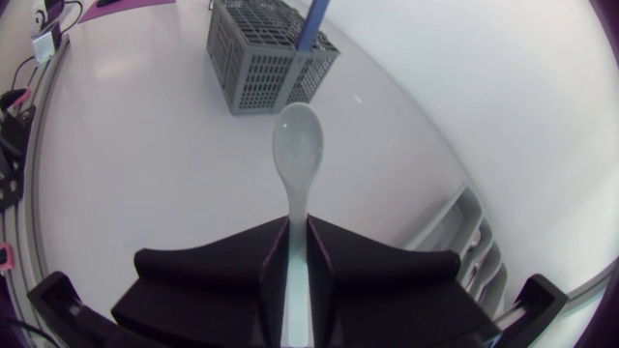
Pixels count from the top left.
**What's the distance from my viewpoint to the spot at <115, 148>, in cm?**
21.1 centimetres

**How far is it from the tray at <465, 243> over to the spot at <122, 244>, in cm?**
49.8 centimetres

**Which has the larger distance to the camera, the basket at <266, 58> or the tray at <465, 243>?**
the tray

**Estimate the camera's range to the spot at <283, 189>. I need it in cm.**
27.8 centimetres

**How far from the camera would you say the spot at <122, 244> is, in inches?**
6.5 inches

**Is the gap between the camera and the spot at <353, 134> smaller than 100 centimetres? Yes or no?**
yes

